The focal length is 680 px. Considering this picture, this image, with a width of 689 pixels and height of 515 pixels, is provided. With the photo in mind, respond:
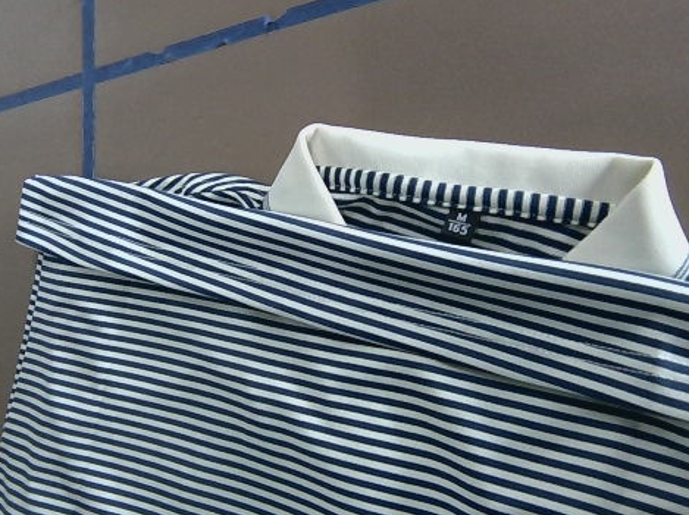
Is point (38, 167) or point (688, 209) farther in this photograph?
point (38, 167)

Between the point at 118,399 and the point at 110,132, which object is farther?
the point at 110,132

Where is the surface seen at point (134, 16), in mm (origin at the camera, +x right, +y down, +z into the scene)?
(-125, -143, 408)

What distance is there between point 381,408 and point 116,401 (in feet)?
0.404

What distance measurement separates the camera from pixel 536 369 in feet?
0.749

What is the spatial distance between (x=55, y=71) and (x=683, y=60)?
355mm

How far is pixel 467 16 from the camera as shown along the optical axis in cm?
32.2

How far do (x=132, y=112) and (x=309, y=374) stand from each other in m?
0.219

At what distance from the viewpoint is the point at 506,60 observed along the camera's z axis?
311 mm

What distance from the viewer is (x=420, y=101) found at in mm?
325

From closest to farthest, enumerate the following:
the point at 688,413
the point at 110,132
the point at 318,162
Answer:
the point at 688,413 → the point at 318,162 → the point at 110,132

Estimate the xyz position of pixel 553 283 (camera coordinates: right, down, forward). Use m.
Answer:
(0.069, 0.009, 0.228)

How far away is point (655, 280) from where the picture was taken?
0.719 feet

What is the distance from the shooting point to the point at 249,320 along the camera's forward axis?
0.270 meters

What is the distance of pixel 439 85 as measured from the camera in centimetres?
32.3

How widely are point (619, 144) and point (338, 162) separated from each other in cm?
11.6

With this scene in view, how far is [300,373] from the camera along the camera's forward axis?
26.2cm

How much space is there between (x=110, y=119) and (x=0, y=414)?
0.194 m

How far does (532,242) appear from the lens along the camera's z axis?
0.857 ft

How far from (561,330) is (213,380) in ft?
0.452

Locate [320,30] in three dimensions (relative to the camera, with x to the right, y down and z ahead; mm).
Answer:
(-12, -116, 353)

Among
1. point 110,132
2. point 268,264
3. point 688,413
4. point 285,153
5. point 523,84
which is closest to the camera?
point 688,413

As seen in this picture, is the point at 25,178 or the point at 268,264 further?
the point at 25,178
